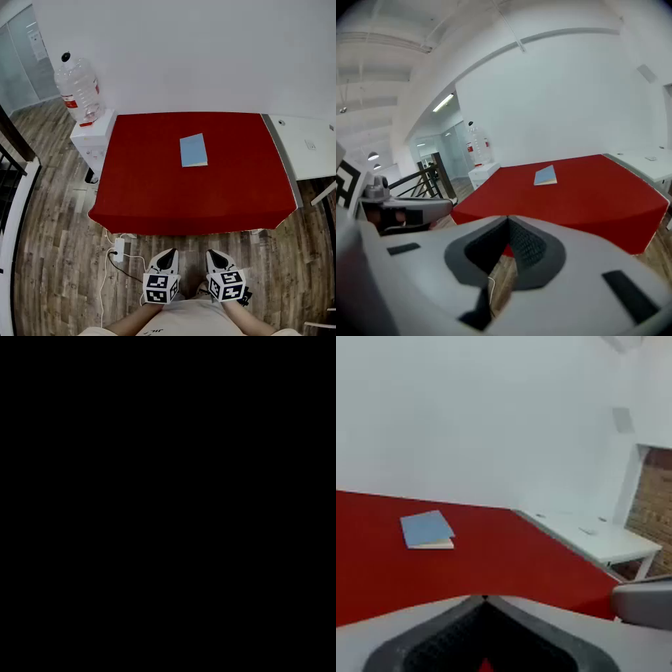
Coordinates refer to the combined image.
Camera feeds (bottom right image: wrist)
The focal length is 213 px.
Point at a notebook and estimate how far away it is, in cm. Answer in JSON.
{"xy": [428, 530], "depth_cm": 70.5}
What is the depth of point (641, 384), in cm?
143.7
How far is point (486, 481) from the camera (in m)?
1.229
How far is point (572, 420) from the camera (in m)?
1.365
